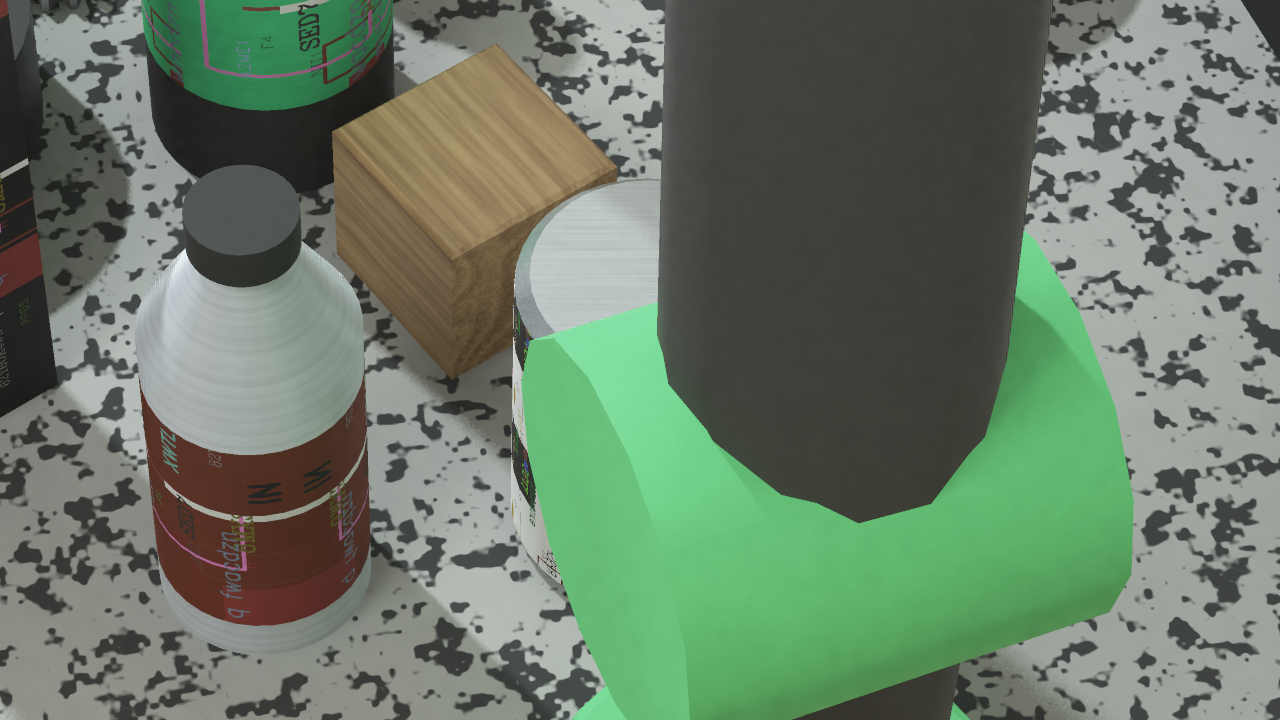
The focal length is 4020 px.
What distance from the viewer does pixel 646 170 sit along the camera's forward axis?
1.246m

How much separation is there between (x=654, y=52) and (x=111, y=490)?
23.6cm

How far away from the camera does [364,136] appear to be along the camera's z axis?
3.847ft

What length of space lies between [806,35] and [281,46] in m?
0.433

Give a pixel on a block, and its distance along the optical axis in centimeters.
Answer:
[456,199], 115.9 centimeters

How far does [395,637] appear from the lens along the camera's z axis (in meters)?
1.138

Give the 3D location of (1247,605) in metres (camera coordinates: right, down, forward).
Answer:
(0.175, 0.071, 1.155)

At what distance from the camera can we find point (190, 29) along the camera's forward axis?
1.183 m

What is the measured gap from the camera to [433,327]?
3.885 feet

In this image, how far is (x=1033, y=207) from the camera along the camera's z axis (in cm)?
124.3

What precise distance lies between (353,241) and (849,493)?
35.9 cm

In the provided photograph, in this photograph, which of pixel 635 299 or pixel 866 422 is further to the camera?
pixel 635 299

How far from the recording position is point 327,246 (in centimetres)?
122.4

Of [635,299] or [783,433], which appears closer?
[783,433]

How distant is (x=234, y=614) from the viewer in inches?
43.99

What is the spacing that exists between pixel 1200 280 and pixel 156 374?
34.8cm

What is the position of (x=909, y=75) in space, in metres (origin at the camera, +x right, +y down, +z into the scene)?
(0.052, -0.055, 0.778)

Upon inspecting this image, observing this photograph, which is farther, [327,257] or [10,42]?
[327,257]
